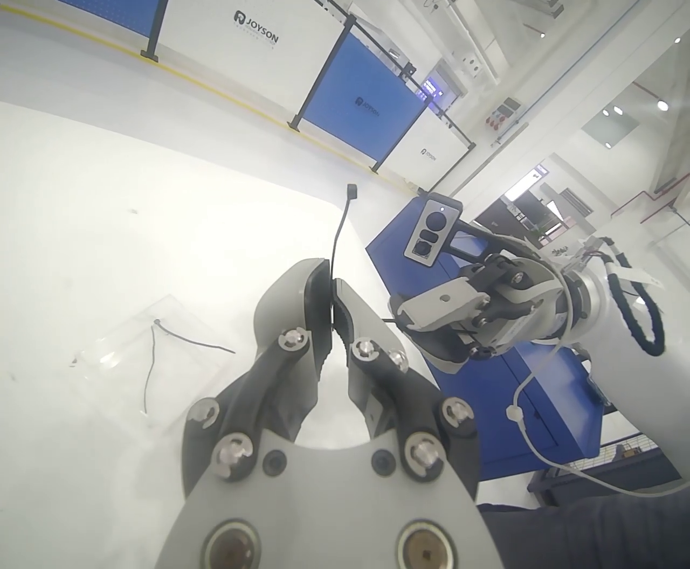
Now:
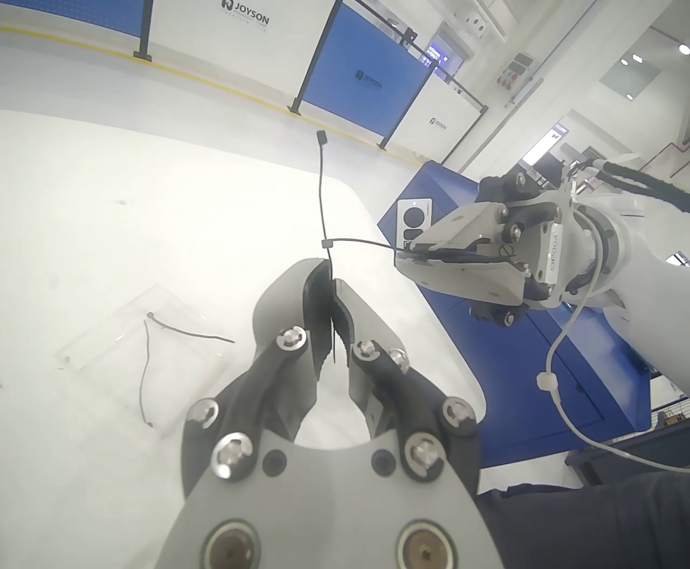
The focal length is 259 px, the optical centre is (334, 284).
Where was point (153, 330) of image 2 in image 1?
[159, 336]
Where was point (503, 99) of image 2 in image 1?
[490, 139]
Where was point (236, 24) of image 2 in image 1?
[246, 38]
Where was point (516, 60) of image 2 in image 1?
[505, 104]
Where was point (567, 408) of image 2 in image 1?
[530, 434]
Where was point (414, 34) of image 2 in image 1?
[413, 69]
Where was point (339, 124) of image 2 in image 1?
[334, 144]
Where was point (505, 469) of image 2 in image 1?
hidden
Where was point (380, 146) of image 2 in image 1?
[373, 169]
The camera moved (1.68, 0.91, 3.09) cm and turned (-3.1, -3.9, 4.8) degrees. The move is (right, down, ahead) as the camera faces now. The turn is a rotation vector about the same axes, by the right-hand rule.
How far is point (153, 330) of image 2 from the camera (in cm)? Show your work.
Match in image 1: (159, 336)
Lens distortion: small
With the camera's turn undone = (159, 336) rotated by (3.1, 3.9, -4.8) degrees = (189, 333)
Parallax in x = 189 − 153 = 36 px
Pixels from centre = 189 − 334 = -145 px
Depth = (focal length × move right − pixels from centre × move ahead) / parallax = (259 × 1.68 − (-145) × 3.09) / 36 = (435.12 − (-448.05)) / 36 = 883.17 / 36 = 24.5 cm
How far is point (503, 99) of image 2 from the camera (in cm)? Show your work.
Match in image 1: (490, 139)
Lens distortion: too large to triangulate
Estimated depth ≈ 365.4 cm
